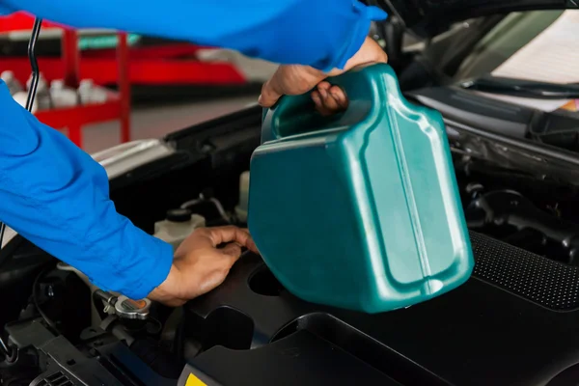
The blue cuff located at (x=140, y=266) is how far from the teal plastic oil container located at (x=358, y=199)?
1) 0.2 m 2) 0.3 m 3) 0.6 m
2
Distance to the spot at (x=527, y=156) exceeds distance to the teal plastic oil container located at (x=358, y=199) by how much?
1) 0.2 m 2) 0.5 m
2
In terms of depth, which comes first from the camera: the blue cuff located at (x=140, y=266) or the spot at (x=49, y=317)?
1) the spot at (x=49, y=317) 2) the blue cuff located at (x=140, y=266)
2
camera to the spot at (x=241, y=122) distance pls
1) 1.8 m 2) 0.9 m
1
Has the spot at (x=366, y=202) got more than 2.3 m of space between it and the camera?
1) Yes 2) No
2
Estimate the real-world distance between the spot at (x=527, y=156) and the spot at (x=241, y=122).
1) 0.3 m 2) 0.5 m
2
